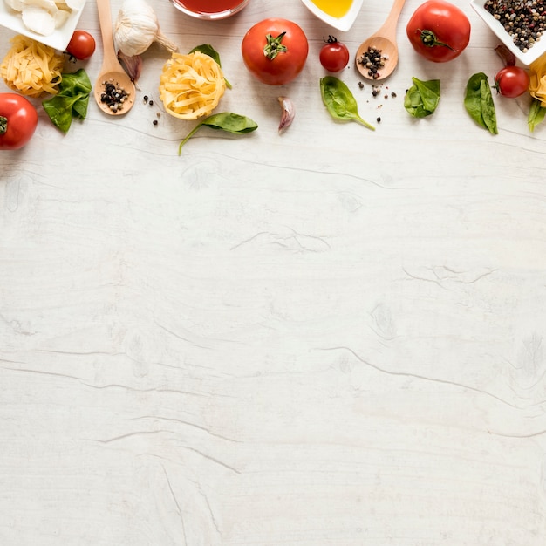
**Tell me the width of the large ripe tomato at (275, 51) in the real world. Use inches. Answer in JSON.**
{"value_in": 2.6}

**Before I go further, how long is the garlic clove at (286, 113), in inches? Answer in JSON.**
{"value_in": 1.4}

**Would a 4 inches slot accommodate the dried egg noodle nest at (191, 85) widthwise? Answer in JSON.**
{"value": true}

